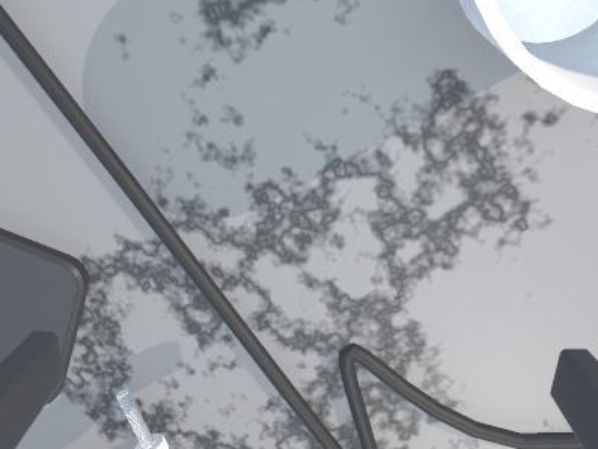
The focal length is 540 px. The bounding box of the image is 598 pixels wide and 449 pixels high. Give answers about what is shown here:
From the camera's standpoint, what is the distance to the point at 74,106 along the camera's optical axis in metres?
0.196

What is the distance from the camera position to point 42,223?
218 millimetres

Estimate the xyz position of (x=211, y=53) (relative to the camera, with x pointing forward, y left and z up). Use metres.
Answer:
(0.190, 0.031, 0.060)

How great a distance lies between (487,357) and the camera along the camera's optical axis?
21.3 cm

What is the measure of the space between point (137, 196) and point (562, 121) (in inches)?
6.04

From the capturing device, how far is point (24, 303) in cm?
22.1

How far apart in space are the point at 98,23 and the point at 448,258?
15.3 cm

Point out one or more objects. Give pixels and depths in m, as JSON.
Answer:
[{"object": "bolt", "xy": [148, 442], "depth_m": 0.235}]

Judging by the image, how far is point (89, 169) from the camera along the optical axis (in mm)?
208

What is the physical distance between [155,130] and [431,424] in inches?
6.45

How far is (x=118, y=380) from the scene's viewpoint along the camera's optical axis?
23.8 cm

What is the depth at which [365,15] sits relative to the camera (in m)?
0.180

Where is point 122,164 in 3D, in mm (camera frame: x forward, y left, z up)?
(202, 66, 22)

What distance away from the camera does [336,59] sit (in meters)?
0.186
